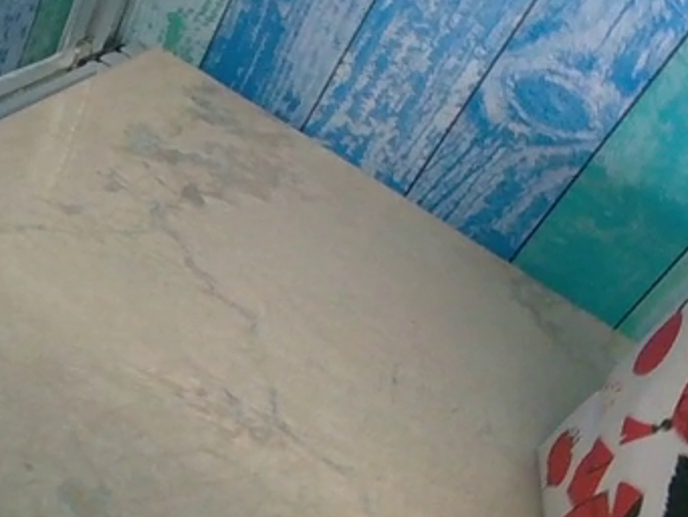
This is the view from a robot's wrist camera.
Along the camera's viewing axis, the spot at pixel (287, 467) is 34.5 centimeters out.
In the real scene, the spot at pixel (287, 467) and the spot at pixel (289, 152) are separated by 27.5 centimeters, point to point.
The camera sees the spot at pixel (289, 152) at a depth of 56.2 centimeters.
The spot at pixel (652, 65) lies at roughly 53.5 centimeters from the camera.
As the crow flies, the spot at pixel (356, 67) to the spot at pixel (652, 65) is 20.4 centimeters.
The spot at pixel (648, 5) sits 51.9 centimeters from the camera.
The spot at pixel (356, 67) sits 58.3 centimeters from the camera.
